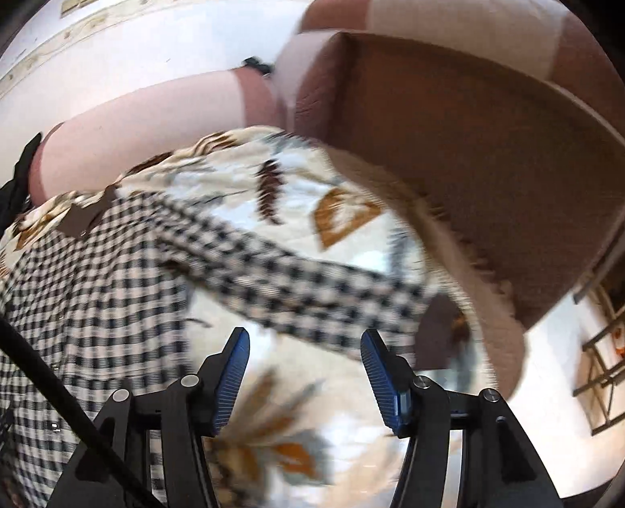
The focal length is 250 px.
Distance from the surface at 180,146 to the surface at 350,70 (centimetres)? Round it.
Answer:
52
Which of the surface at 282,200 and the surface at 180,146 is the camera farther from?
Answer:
surface at 180,146
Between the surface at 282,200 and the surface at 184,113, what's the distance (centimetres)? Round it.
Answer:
40
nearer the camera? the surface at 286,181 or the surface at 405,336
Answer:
surface at 405,336
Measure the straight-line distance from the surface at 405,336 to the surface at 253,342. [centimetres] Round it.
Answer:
16
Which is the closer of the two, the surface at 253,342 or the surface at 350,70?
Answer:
surface at 253,342
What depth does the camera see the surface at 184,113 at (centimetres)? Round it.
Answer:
51
